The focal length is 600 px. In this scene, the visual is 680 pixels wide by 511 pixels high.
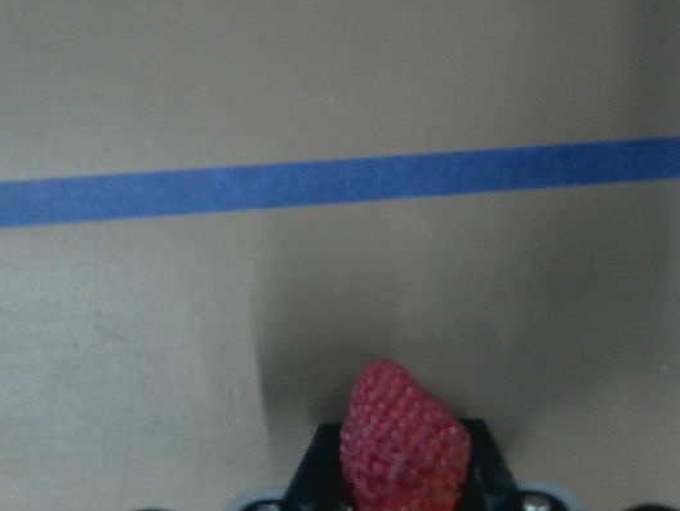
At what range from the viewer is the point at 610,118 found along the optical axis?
140mm

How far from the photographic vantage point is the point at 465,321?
0.150m

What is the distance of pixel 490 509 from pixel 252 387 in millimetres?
63

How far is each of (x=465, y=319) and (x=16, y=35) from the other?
0.120 metres

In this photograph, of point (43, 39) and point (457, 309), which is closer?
point (43, 39)

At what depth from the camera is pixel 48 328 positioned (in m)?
0.142

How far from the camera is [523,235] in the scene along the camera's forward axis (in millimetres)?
145

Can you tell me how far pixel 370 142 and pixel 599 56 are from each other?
56 millimetres

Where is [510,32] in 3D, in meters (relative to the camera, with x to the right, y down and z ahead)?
(0.038, -0.050, 0.133)

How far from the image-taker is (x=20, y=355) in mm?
143

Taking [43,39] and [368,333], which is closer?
[43,39]

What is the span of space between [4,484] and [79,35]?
0.361ft

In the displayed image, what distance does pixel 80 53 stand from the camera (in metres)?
0.128

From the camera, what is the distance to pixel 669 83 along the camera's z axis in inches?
5.46

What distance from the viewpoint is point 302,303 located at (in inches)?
5.73

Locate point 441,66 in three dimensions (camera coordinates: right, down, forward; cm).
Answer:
(2.3, -4.3, 13.4)

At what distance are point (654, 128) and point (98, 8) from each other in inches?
5.08

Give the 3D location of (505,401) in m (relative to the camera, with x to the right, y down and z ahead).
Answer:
(0.043, 0.038, 0.156)

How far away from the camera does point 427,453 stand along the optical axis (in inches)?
5.08

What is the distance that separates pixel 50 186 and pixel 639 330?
0.483 ft

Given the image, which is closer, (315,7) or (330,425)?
(315,7)
